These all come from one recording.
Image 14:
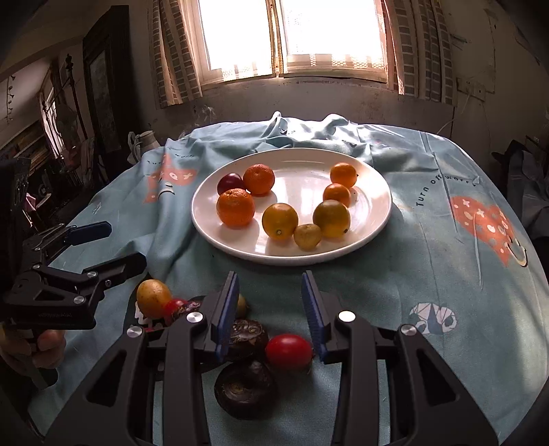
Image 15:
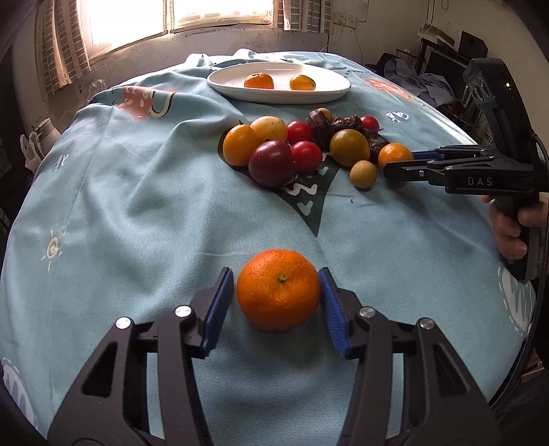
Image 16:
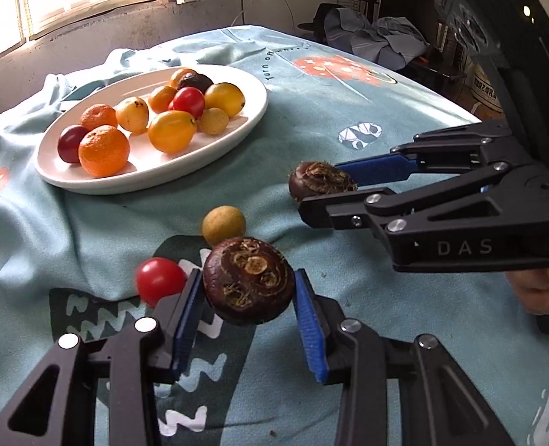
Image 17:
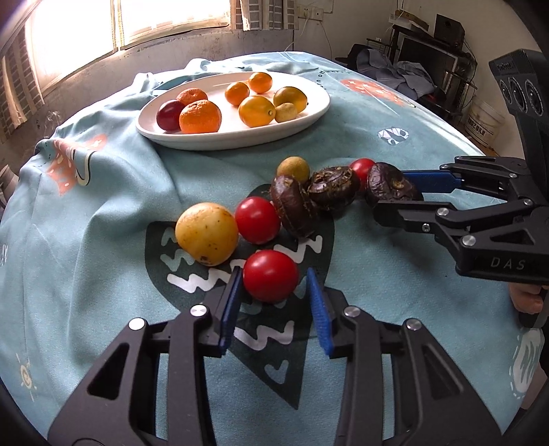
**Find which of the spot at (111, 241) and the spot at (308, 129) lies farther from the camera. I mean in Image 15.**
spot at (308, 129)

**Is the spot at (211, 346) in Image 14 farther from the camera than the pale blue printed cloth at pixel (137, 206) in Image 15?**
no

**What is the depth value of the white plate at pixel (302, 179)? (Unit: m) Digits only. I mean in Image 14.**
0.320

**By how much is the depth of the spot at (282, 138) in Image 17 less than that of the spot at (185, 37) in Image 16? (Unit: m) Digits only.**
0.306

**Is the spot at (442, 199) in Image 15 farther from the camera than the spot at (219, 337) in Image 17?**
yes

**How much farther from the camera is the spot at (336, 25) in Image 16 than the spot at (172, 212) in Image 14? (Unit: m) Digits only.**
0.629

